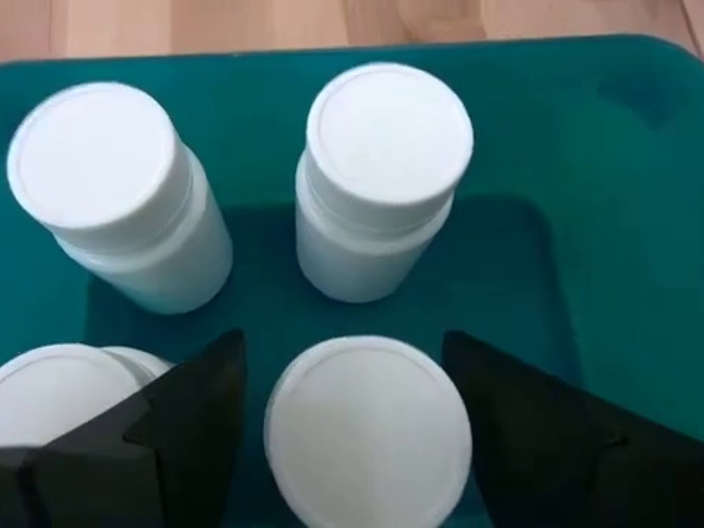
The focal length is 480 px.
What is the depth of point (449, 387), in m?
0.084
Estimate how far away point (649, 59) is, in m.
0.119
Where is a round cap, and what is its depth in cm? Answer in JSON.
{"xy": [365, 427], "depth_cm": 8.2}
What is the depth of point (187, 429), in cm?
6.6
